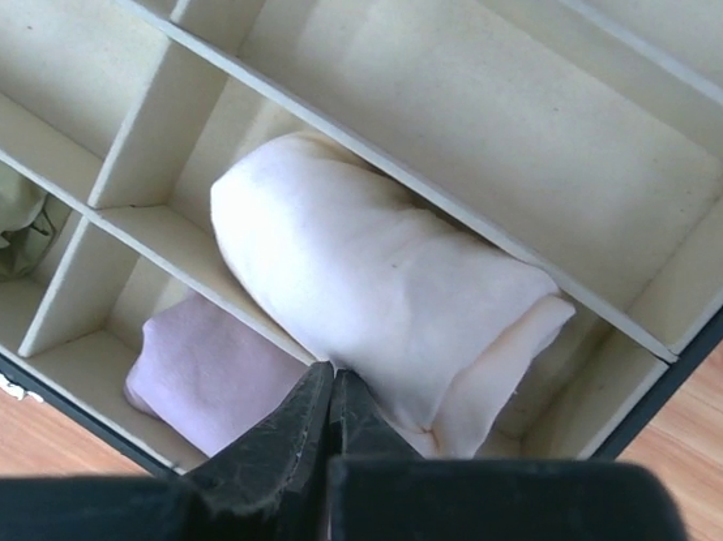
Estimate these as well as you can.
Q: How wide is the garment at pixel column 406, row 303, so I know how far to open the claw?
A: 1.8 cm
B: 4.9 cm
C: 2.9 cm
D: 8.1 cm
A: B
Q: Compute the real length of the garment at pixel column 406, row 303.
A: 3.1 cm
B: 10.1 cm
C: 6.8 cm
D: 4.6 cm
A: B
